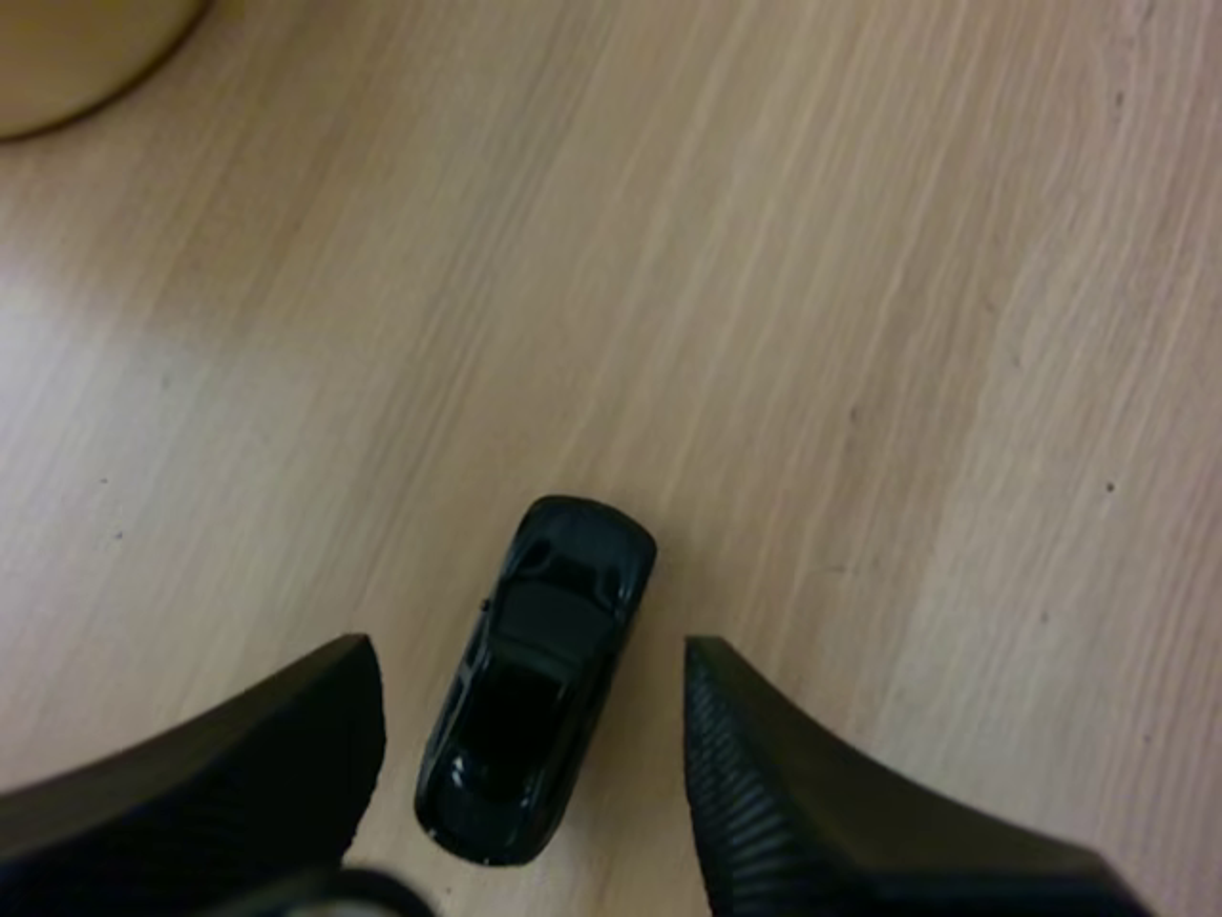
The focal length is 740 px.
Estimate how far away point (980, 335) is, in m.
0.158
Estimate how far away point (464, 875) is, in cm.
15.0
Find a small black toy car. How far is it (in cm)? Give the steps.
Position in the image: (537, 698)
Opposite edges: (465, 858), (599, 502)
Span in the image = sqrt((599 - 465)**2 + (858 - 502)**2) = 380 px
Real span ~ 7.0 cm
Depth = focal length * real span / span in the image = 740 * 7.0 / 380 = 13.6 cm
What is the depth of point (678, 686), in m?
0.153
